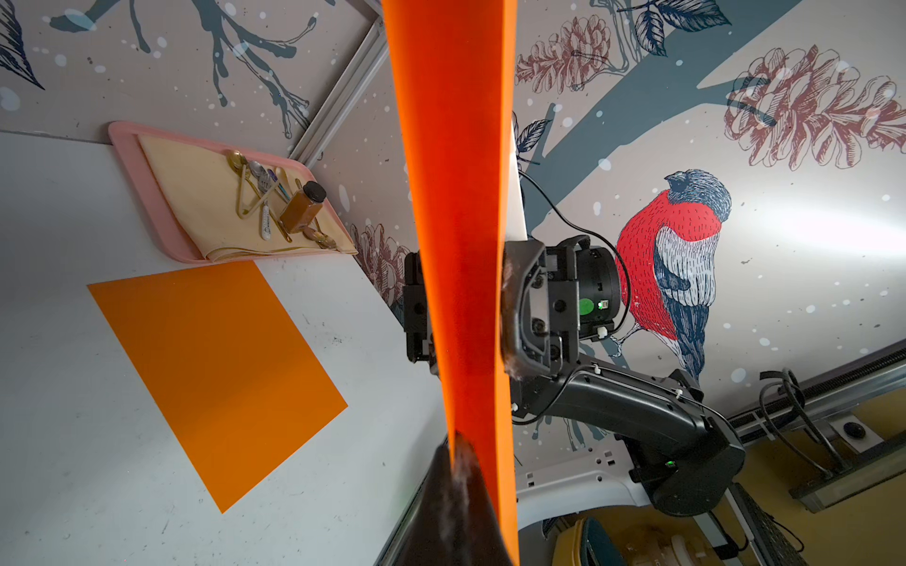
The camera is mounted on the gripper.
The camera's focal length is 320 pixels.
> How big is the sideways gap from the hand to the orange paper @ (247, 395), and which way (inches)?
10.9 inches left.
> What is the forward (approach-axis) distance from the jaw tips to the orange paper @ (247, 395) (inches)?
10.0 inches.
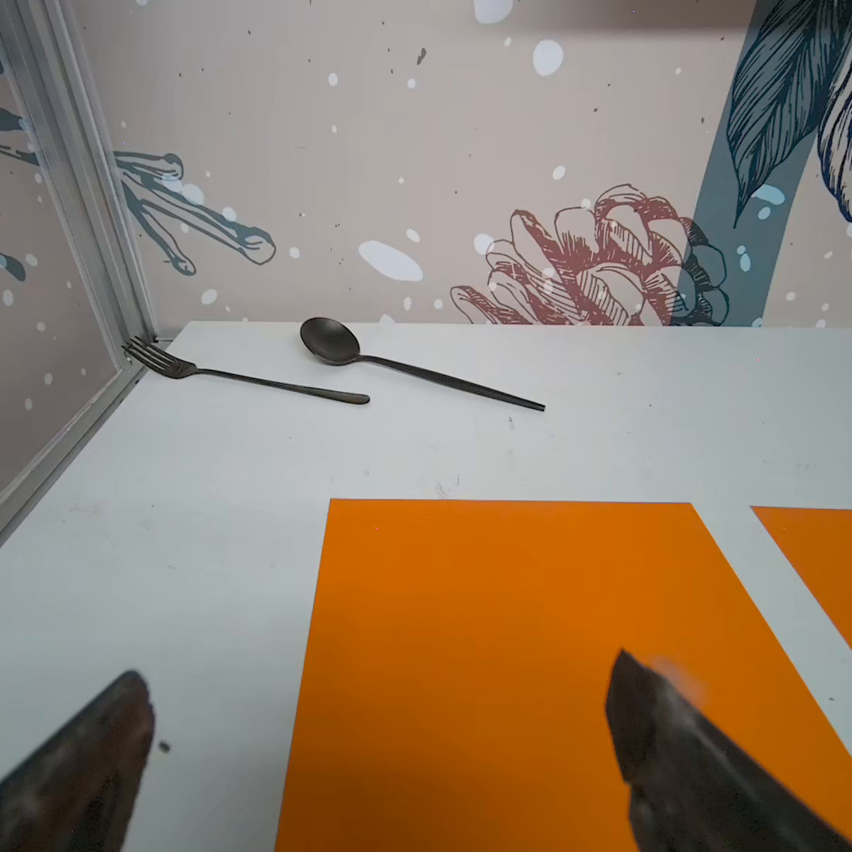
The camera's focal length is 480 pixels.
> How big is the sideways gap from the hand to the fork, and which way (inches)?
7.8 inches left.
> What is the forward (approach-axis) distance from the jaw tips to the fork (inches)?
12.6 inches.
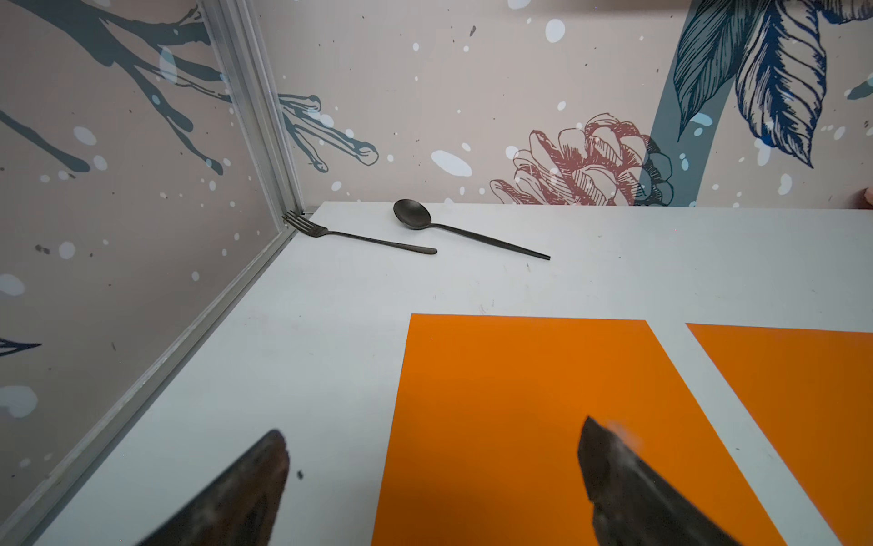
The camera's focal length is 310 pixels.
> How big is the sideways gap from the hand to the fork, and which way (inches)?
6.7 inches left.
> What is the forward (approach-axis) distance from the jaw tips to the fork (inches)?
12.8 inches.
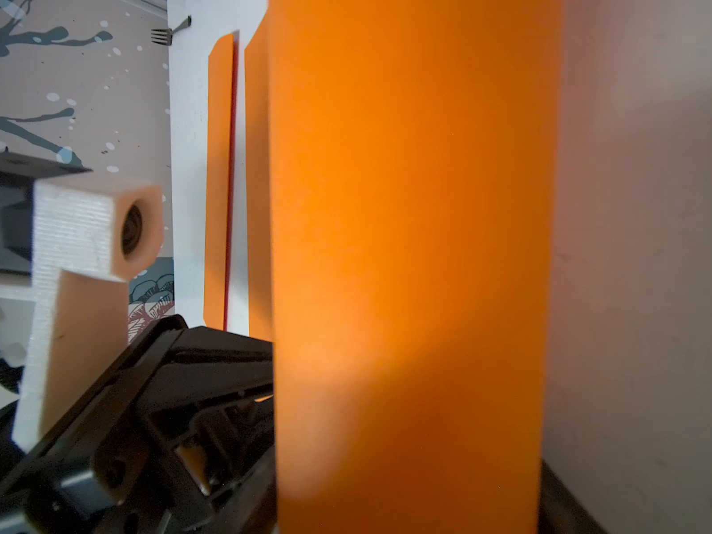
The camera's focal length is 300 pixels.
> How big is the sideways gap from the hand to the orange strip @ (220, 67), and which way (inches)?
7.1 inches left.
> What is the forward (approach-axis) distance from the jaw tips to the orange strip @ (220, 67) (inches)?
11.1 inches.
